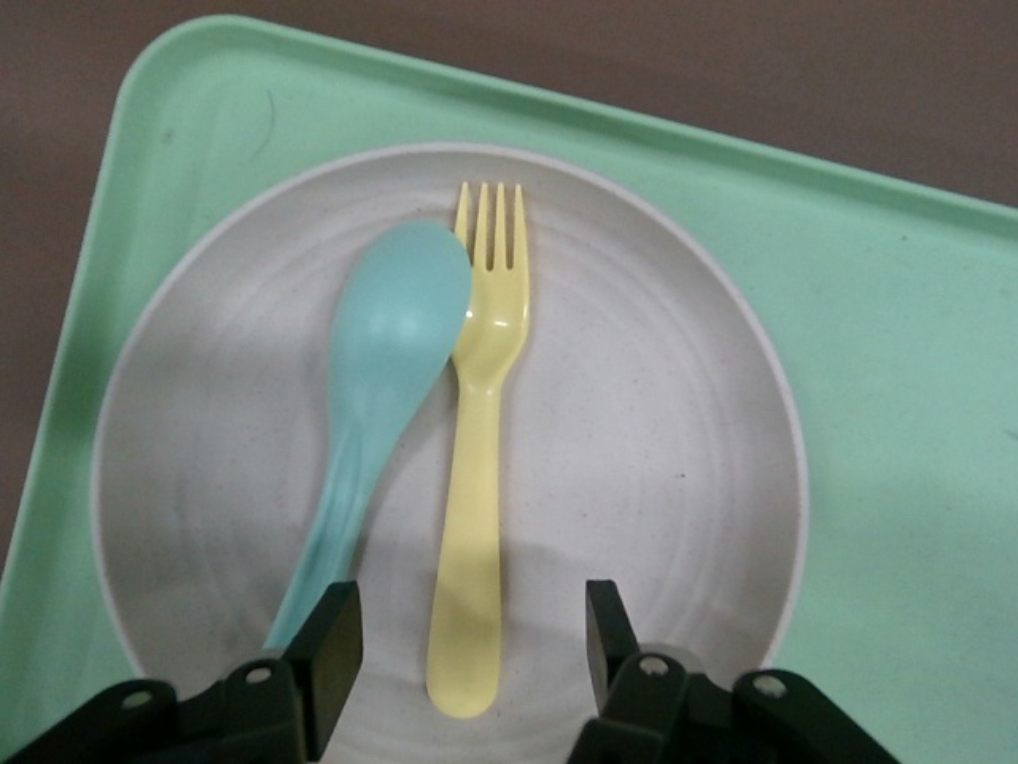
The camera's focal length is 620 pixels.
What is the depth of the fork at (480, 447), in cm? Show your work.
Real span ≈ 15.7 cm
Edges: (463, 717), (498, 183)
Span in pixels = √((498 - 463)² + (717 - 183)²) = 535 px
Depth = focal length × real span / span in pixels = 620 × 15.7 / 535 = 18.2 cm
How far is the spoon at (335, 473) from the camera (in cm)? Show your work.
Real span ≈ 13.2 cm
Edges: (266, 647), (436, 223)
Span in pixels = √((436 - 266)² + (647 - 223)²) = 457 px
Depth = focal length × real span / span in pixels = 620 × 13.2 / 457 = 17.9 cm
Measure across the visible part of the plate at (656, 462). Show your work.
Real span ≈ 19.1 cm
Edges: (94, 452), (802, 452)
Span in pixels = 802 - 94 = 708 px
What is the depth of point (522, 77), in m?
0.194
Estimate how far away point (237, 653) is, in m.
0.180
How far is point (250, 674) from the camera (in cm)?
11.1
